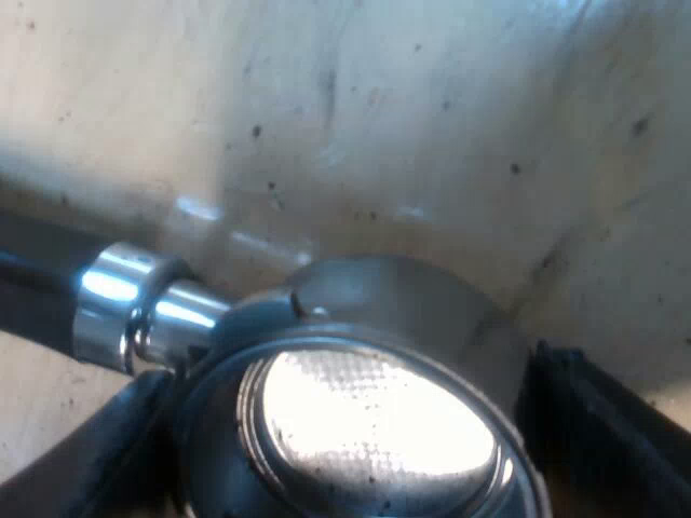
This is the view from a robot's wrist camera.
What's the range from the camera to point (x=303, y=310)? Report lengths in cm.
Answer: 10.1 cm
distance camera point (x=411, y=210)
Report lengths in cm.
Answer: 11.1 cm
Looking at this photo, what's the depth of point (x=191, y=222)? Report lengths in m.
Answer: 0.130 m
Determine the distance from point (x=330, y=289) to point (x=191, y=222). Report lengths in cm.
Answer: 3.9 cm
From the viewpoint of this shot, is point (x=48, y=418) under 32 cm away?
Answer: yes
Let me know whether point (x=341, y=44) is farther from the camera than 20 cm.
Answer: no
